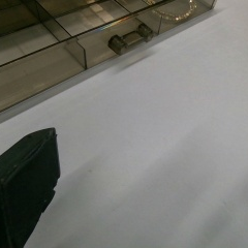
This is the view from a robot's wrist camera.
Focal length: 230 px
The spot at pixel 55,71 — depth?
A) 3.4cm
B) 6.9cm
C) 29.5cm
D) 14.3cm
D
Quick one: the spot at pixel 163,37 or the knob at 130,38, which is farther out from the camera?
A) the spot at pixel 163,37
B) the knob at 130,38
A
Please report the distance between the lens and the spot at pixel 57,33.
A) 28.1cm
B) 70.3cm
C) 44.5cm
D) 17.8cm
D
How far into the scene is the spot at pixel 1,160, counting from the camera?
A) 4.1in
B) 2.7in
B
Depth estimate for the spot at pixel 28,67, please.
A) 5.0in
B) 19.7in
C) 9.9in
A
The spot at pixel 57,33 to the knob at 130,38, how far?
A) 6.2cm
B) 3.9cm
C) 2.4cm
A
